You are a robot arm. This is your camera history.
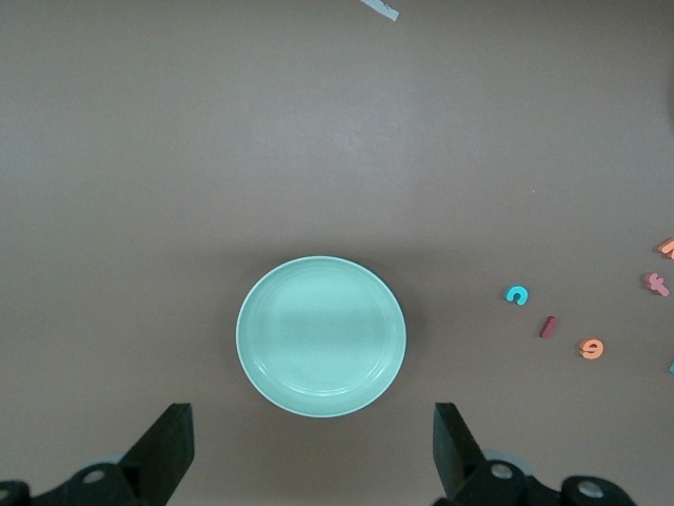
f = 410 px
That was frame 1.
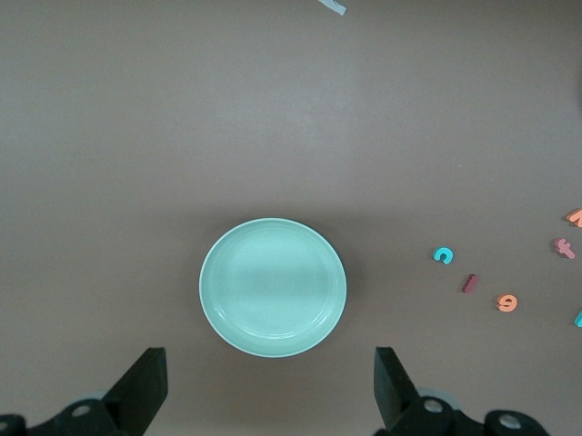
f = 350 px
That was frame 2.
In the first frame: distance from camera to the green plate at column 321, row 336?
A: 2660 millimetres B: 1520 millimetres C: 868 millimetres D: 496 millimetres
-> D
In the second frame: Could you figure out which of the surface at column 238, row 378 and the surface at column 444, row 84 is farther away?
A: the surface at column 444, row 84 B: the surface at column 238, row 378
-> B
